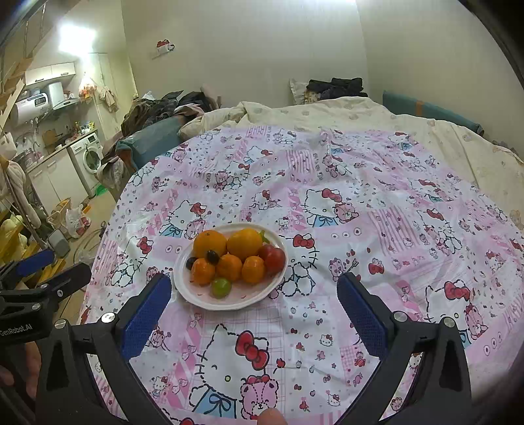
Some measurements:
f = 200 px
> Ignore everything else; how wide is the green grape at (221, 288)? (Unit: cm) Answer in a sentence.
In reality, the green grape at (221, 288) is 3 centimetres wide.
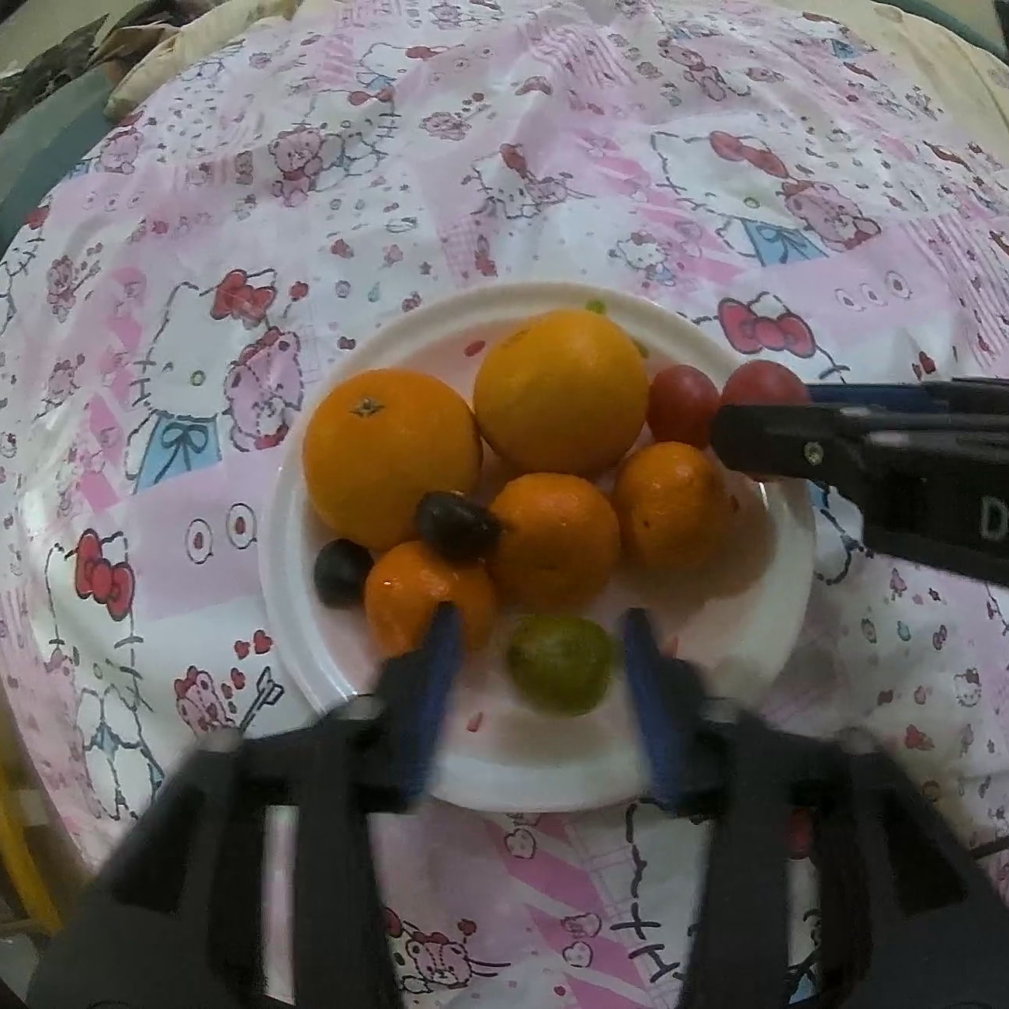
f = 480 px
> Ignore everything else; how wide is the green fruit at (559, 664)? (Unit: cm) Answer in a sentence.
In reality, the green fruit at (559, 664) is 3 centimetres wide.
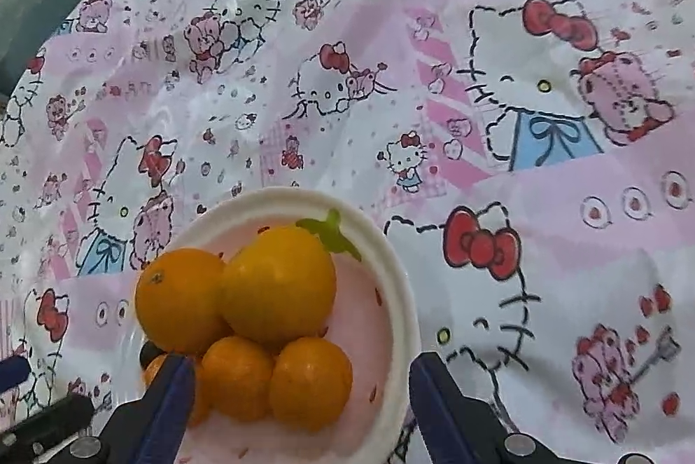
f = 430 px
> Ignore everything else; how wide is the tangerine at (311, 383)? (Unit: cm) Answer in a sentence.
In reality, the tangerine at (311, 383) is 4 centimetres wide.
